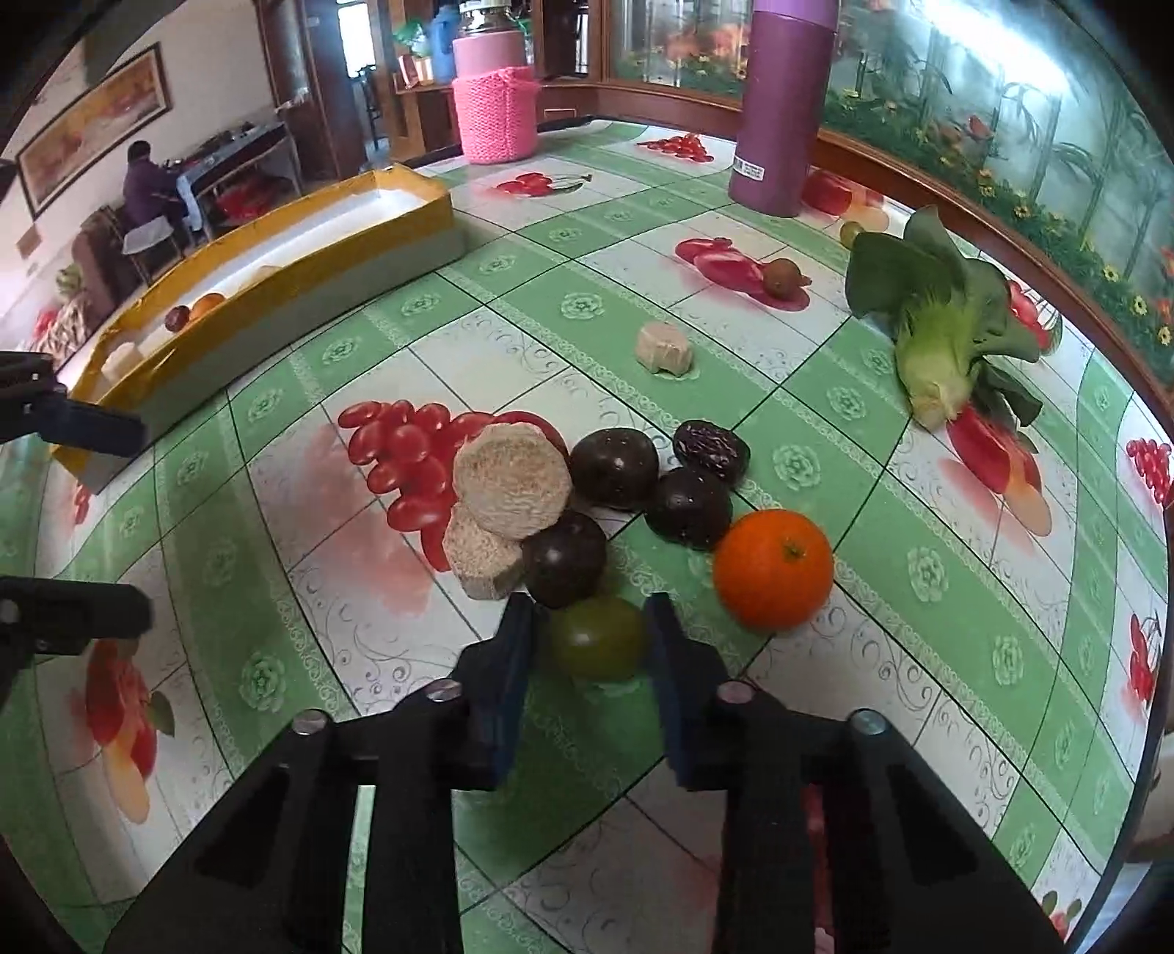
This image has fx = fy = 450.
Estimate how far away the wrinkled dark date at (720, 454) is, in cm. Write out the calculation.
Physical size ≈ 2.7 cm
Edge pixels: (675, 429), (748, 470)
Apparent size = √((748 − 675)² + (470 − 429)²) = 84 px
Depth = focal length × physical size ÷ apparent size = 450 × 2.7 ÷ 84 = 14.5 cm
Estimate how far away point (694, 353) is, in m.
0.19
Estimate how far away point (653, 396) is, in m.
0.17
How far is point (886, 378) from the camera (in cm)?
18.6
